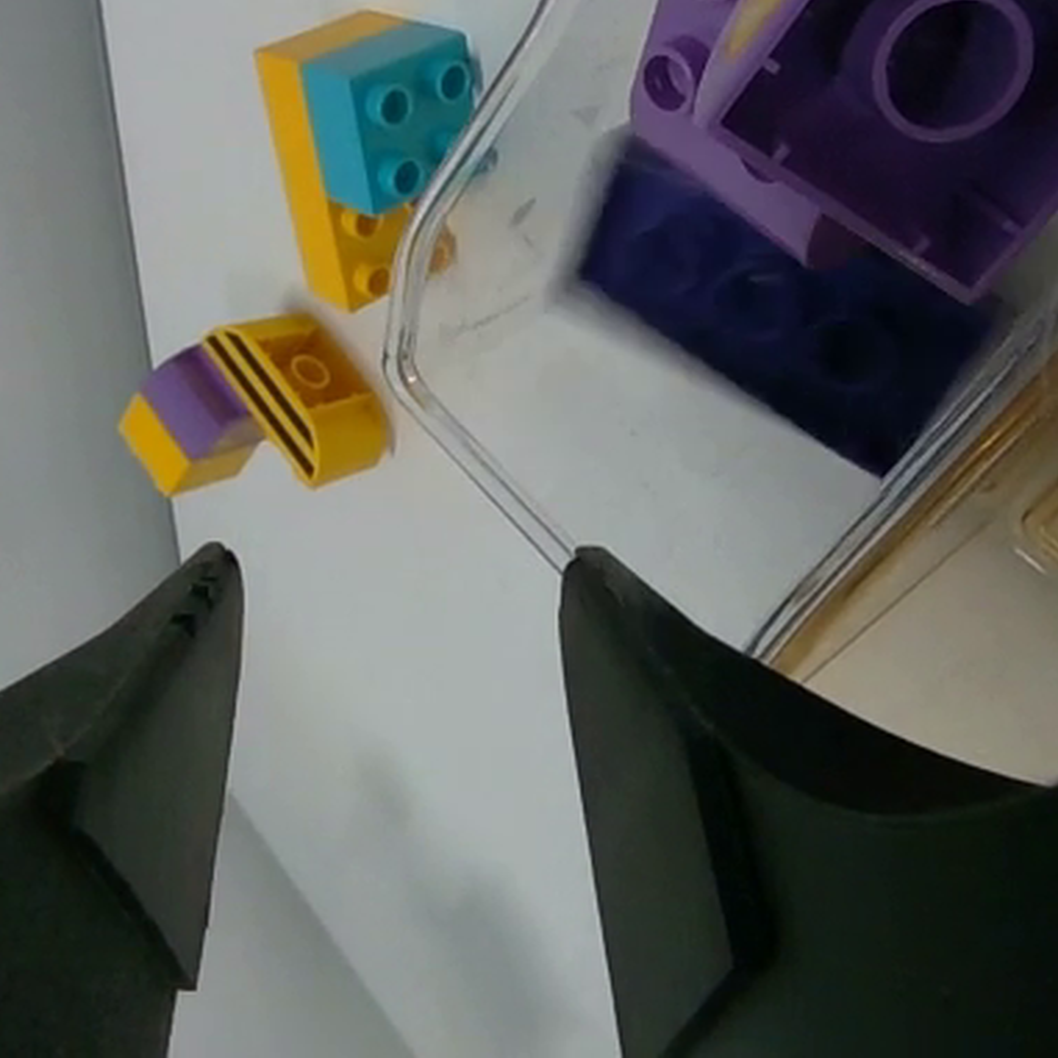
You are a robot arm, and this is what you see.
When painting this scene from back to front, would the purple brick at (190, 392) be painted after the teal lego at (392, 98)? -> no
Hooking the purple brick at (190, 392) and towing it leftward across the picture would take it which way, toward the centre or away from the centre? -> away from the centre
Is it wrong to say the teal lego at (392, 98) isn't to the right of the purple brick at (190, 392)? -> yes
